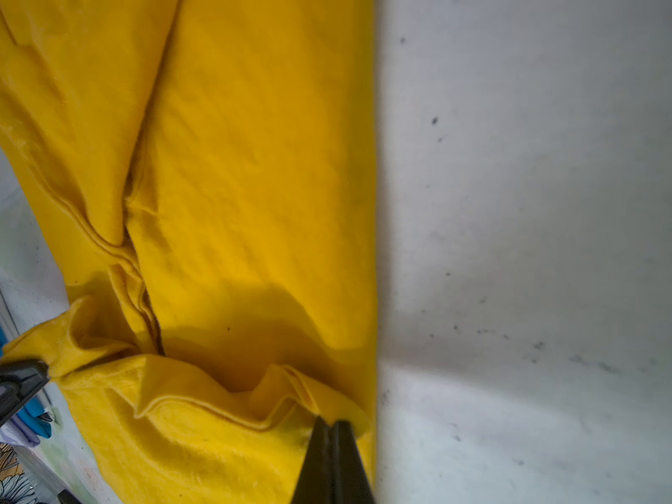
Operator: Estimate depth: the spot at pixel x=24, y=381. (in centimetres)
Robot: 15.8
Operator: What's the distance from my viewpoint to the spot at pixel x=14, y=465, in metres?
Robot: 0.523
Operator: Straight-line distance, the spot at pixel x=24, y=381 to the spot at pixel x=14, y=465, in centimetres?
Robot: 66.6
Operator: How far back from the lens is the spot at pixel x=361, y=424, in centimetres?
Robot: 9.9
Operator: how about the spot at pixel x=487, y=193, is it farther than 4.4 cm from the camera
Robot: yes
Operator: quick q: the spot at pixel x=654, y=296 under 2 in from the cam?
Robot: no
